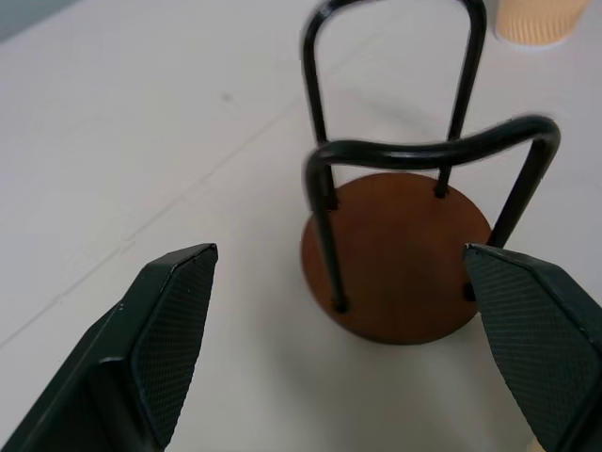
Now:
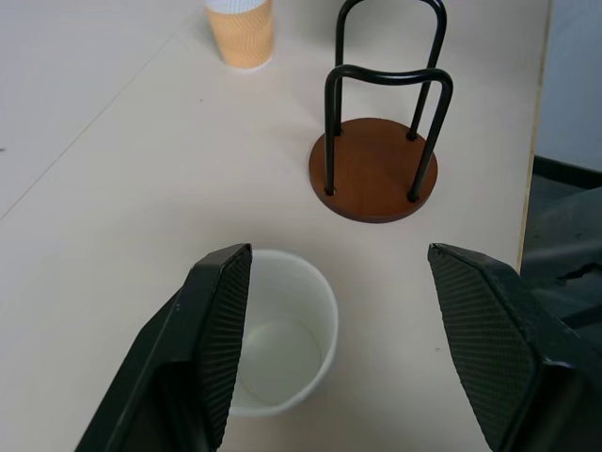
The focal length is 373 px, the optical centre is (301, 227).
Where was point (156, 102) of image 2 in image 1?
[401, 71]
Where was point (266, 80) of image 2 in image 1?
[556, 65]
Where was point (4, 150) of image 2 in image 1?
[225, 97]
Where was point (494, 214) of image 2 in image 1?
out of view
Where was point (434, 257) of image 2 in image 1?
on the gripper
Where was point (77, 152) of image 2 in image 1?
[301, 112]
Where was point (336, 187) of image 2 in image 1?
moved
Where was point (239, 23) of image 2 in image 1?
out of view
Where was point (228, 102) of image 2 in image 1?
[497, 85]
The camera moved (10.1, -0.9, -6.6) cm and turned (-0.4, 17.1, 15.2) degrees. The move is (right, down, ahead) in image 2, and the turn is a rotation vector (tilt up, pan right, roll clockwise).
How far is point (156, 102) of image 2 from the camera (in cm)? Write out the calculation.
Same point in image 1: (401, 71)
Lens distortion: small
Without the rotation = (401, 71) rotated by (0.4, -17.1, -15.2) degrees = (245, 65)
Shift in x = 245 - 156 = 89 px
Pixels from centre = 245 - 301 = -56 px
Depth = (focal length * move right - pixels from centre * move ahead) / shift = (373 * 10.1 - (-56) * (-6.6)) / 89 = (3767.3 - 369.6) / 89 = 3397.7 / 89 = 38.2 cm
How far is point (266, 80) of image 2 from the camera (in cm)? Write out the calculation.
Same point in image 1: (556, 65)
Lens distortion: small
Without the rotation = (556, 65) rotated by (0.4, -17.1, -15.2) degrees = (376, 41)
Shift in x = 376 - 266 = 110 px
Pixels from centre = 376 - 301 = 75 px
Depth = (focal length * move right - pixels from centre * move ahead) / shift = (373 * 10.1 - 75 * (-6.6)) / 110 = (3767.3 - (-495)) / 110 = 4262.3 / 110 = 38.7 cm
